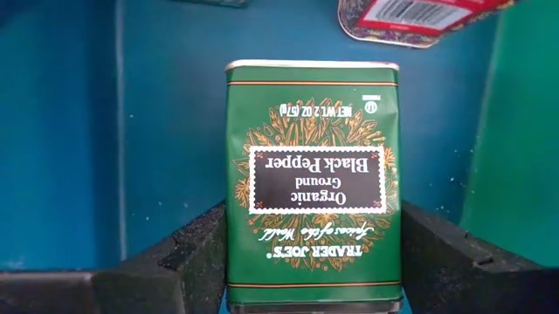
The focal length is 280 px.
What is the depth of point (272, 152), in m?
0.087
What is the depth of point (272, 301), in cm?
8.3
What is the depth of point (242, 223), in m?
0.084
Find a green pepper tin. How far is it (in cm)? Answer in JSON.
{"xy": [312, 174], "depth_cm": 8.6}
